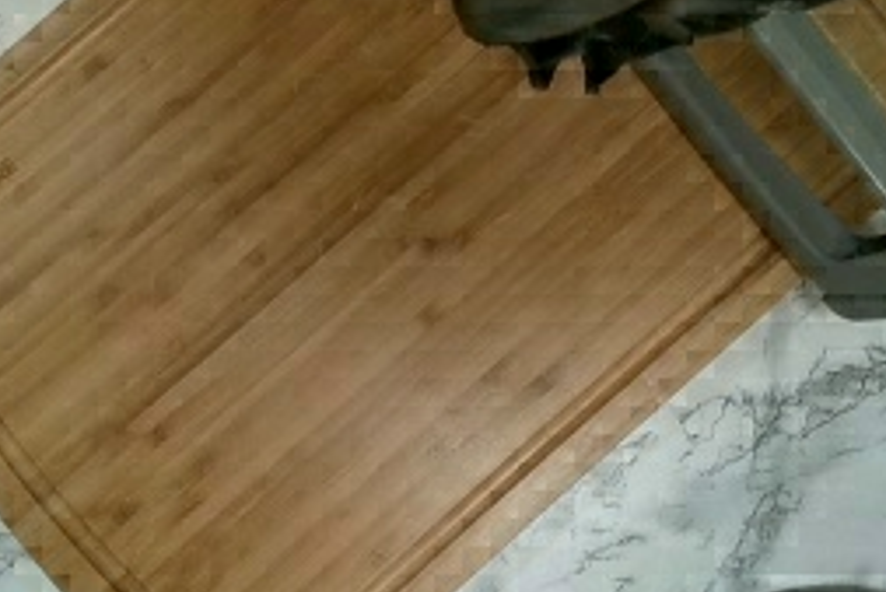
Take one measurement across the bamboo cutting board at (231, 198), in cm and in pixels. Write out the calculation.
Physical span ≈ 29.2 cm
Edges: (65, 3), (516, 530)
Span in the image = √((516 - 65)² + (530 - 3)²) = 694 px
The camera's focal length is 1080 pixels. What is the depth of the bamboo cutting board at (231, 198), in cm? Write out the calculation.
Distance = focal length · physical span / span in the image = 1080 · 29.2 / 694 = 45.4 cm
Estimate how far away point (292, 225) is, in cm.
45.1
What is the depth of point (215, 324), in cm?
44.9
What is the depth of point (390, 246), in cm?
44.6
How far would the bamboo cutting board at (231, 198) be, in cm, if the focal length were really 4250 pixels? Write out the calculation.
Distance = focal length · physical span / span in the image = 4250 · 29.2 / 694 = 178.8 cm
